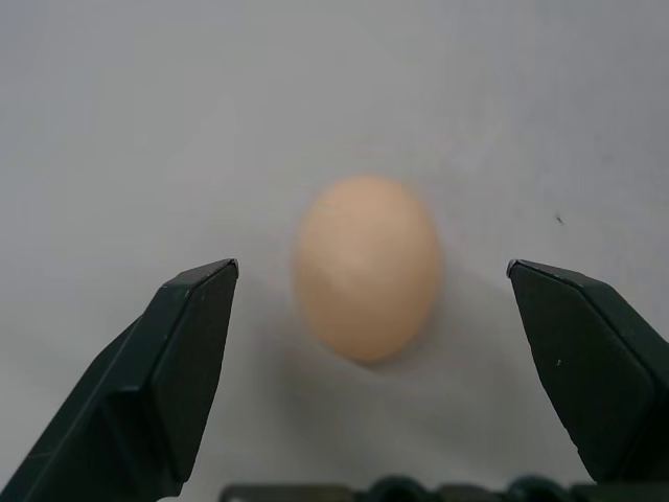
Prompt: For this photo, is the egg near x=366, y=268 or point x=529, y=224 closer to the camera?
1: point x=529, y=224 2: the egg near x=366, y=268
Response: 2

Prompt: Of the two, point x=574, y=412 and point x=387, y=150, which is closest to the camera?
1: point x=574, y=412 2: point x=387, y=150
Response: 1

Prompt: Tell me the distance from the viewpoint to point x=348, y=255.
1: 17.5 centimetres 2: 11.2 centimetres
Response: 2

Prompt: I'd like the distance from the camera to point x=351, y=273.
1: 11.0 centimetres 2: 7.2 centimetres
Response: 1

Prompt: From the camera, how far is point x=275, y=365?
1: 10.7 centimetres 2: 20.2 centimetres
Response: 1

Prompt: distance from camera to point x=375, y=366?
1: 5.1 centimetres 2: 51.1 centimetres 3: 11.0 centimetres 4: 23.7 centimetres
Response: 3

